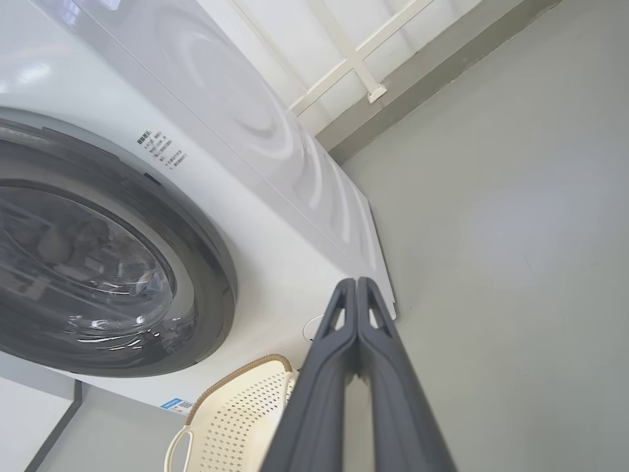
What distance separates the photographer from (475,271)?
0.52m

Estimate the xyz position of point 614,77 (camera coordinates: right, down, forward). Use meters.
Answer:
(0.576, -0.307, 0.544)

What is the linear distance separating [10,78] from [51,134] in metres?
0.06

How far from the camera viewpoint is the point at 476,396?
1.336 ft

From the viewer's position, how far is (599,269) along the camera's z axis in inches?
15.25

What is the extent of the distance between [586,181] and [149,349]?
76.0cm

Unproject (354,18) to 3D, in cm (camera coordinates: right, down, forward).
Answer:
(12.2, -66.0, 95.3)

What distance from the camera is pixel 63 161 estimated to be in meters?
0.33

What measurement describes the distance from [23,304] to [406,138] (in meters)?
0.93

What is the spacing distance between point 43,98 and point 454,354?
1.914ft

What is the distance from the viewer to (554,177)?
20.36 inches

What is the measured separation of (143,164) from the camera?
37.9cm

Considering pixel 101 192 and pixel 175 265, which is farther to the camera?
pixel 175 265

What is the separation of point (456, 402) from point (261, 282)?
32.3 centimetres

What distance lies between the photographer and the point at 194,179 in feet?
1.24

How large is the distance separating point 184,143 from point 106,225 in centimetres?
18.3

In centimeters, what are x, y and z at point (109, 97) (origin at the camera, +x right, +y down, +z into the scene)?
(-19.8, -13.4, 32.4)

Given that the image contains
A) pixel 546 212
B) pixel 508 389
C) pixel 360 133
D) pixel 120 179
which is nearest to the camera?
pixel 120 179

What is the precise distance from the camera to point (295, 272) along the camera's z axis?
1.554 feet

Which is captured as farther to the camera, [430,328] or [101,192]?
[430,328]

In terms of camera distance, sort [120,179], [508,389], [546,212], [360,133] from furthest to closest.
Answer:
[360,133]
[546,212]
[508,389]
[120,179]

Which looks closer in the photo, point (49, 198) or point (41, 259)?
point (49, 198)

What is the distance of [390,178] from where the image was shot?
87.3 cm
